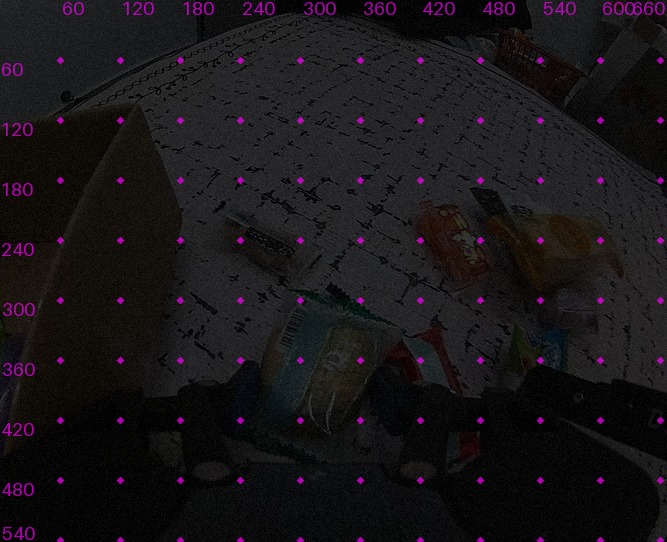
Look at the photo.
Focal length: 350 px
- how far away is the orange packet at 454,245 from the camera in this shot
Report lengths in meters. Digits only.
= 0.194
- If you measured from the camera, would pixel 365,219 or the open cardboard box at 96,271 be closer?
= open cardboard box at 96,271
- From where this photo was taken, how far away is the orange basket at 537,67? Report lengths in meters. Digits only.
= 0.396
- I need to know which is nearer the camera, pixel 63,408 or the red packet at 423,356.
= pixel 63,408
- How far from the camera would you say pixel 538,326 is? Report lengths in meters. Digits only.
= 0.183
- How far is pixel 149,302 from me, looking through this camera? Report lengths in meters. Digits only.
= 0.131
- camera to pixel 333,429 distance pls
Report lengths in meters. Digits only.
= 0.122
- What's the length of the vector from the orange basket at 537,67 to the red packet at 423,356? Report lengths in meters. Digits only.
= 0.497
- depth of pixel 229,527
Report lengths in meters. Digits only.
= 0.043
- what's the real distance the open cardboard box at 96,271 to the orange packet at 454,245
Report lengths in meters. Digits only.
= 0.176
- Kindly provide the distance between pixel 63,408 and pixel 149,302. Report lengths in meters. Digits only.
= 0.068
